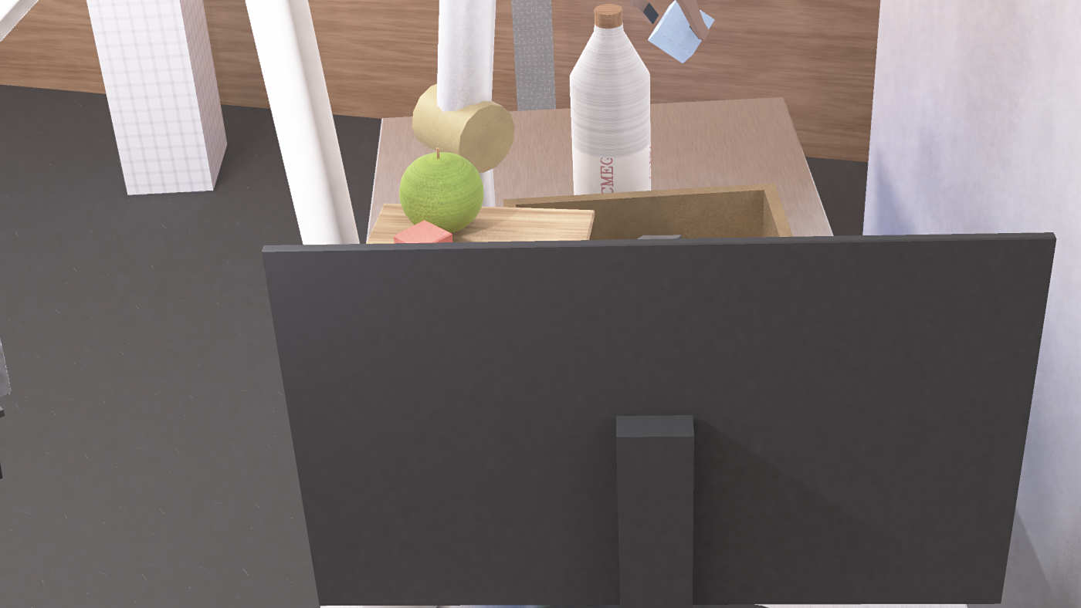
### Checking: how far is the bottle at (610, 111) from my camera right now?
It's roughly 1.72 m from the lens.

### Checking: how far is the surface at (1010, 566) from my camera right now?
It's roughly 1.68 m from the lens.

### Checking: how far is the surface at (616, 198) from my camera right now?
It's roughly 1.74 m from the lens.

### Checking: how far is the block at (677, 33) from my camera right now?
It's roughly 1.92 m from the lens.

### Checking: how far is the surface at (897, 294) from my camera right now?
It's roughly 1.08 m from the lens.

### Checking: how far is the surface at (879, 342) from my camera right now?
It's roughly 1.11 m from the lens.

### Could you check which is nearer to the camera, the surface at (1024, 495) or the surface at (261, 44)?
Going with the surface at (261, 44).

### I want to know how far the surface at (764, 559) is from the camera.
Estimated at 1.22 m.

